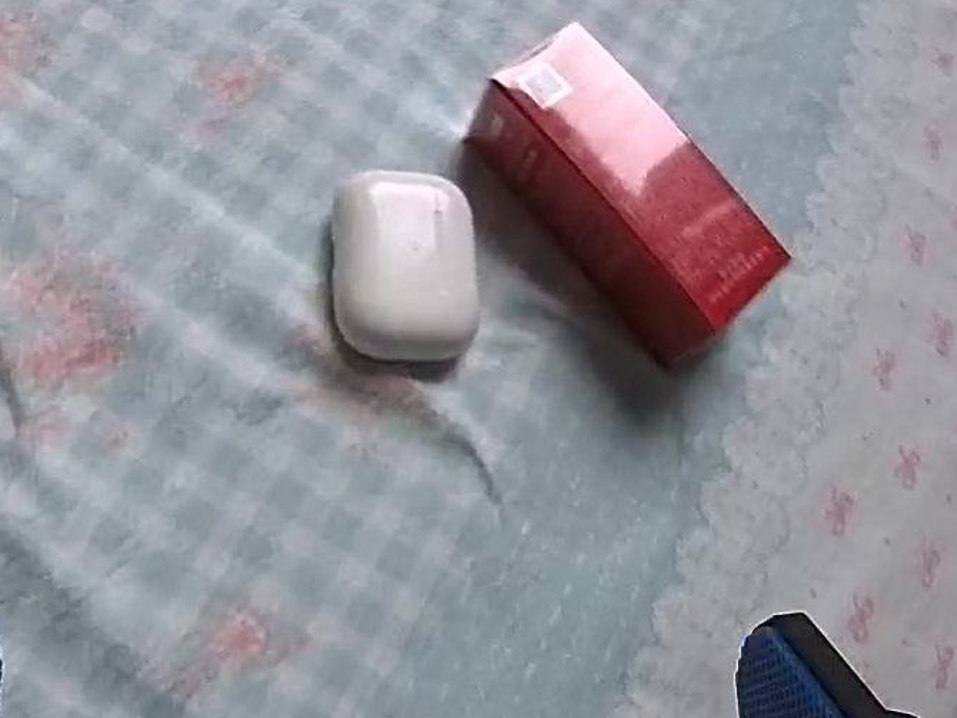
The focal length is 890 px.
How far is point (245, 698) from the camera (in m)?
0.230
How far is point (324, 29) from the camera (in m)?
0.287
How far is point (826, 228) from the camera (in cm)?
30.9
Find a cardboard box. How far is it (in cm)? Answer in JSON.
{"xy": [654, 223], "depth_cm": 25.0}
